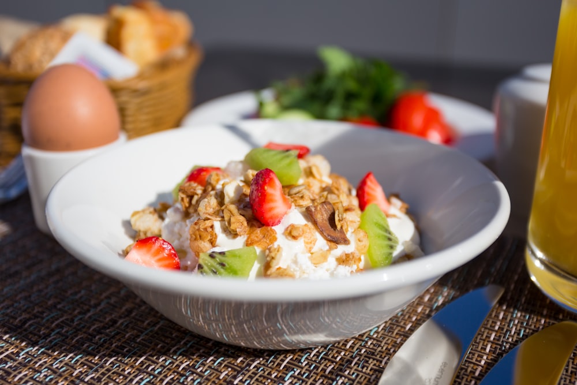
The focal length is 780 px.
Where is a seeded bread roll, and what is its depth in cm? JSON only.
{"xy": [37, 48], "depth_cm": 48.9}
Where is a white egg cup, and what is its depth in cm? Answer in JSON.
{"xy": [53, 172], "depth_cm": 37.7}
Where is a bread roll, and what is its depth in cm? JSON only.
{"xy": [132, 34], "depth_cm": 53.8}
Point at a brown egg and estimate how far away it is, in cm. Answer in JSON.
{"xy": [69, 111], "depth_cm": 37.8}
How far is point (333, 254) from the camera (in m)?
0.31
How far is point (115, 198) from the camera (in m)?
0.34
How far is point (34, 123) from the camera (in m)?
0.38
